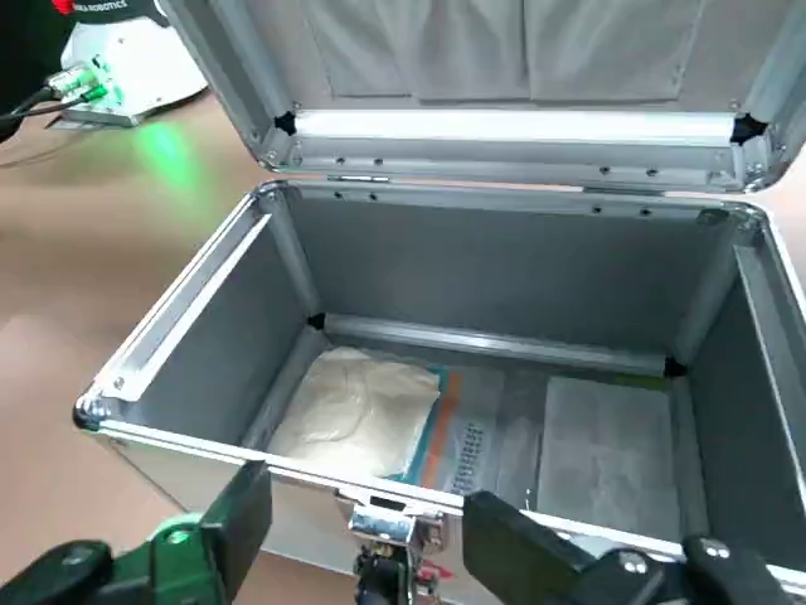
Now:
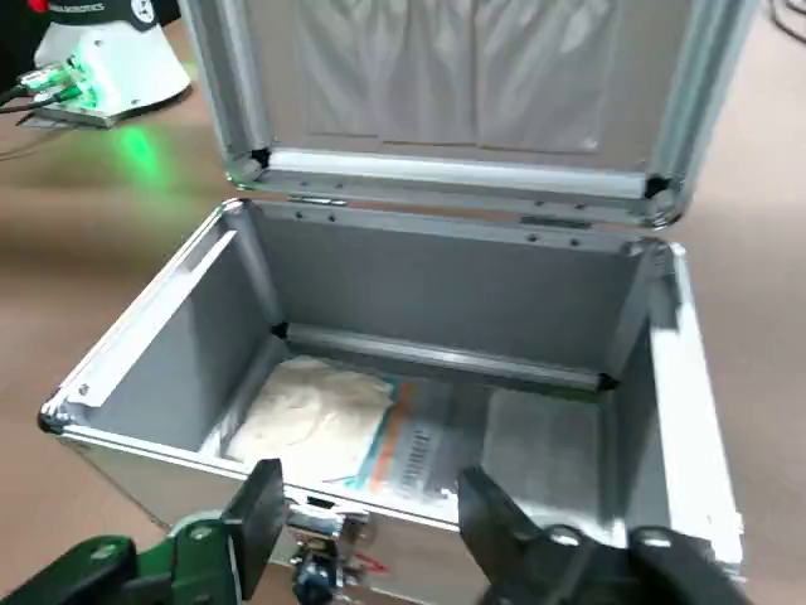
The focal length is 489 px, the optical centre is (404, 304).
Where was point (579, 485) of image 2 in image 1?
[654, 484]
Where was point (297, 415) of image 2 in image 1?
[340, 409]
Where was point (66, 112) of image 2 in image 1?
[92, 113]
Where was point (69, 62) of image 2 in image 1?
[95, 61]
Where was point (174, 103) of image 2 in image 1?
[197, 100]
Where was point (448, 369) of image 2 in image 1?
[499, 358]
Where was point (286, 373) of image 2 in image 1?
[326, 366]
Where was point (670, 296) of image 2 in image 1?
[762, 268]
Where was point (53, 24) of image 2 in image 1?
[78, 24]
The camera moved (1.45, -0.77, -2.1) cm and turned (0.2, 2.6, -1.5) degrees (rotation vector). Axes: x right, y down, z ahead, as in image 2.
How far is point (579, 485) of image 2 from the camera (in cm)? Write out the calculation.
In image 1: (654, 484)
Lens distortion: small
Without the rotation = (654, 484) rotated by (-0.2, -2.6, 1.5) degrees = (622, 488)
Shift in x = 622 − 579 = 43 px
Pixels from centre = 622 − 404 = 218 px
Depth = (focal length × move right − pixels from centre × move ahead) / shift = (489 × 1.45 − 218 × (-2.1)) / 43 = (709.05 − (-457.8)) / 43 = 1166.85 / 43 = 27.1 cm
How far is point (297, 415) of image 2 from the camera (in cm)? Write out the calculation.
In image 1: (340, 409)
Lens distortion: small
Without the rotation = (340, 409) rotated by (-0.2, -2.6, 1.5) degrees = (314, 410)
Shift in x = 314 − 297 = 17 px
Pixels from centre = 314 − 404 = -90 px
Depth = (focal length × move right − pixels from centre × move ahead) / shift = (489 × 1.45 − (-90) × (-2.1)) / 17 = (709.05 − 189) / 17 = 520.05 / 17 = 30.6 cm
